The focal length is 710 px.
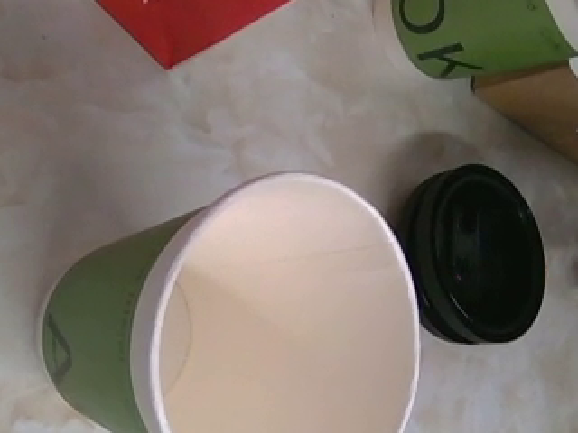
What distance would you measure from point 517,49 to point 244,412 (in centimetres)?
20.4

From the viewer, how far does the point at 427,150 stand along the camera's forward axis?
390 millimetres

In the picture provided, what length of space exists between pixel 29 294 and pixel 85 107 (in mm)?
73

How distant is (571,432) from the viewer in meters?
0.46

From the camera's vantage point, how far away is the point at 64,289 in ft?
0.75

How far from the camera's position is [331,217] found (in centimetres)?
20.0

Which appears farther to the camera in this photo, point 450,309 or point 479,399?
point 479,399

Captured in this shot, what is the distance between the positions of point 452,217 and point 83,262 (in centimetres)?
19.1

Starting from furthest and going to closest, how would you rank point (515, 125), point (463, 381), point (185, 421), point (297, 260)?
point (515, 125), point (463, 381), point (185, 421), point (297, 260)

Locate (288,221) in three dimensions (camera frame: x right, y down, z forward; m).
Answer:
(0.000, 0.002, 0.206)

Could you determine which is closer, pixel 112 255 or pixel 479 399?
pixel 112 255

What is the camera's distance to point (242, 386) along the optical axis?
0.812 ft

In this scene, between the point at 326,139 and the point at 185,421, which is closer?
the point at 185,421

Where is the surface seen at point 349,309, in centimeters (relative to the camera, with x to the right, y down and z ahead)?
(1.8, 2.9, 21.7)

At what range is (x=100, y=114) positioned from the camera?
10.57 inches

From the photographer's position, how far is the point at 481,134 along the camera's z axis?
423mm

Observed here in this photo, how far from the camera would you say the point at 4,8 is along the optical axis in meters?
0.25

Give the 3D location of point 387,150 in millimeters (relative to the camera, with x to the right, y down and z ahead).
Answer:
(50, -33, 370)

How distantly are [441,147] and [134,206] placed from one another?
0.19 meters

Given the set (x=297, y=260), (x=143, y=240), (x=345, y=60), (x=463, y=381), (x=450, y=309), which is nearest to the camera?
(x=143, y=240)

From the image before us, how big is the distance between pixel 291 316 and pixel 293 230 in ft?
0.13

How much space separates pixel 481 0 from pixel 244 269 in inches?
6.49

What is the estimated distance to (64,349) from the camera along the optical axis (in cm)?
21.3
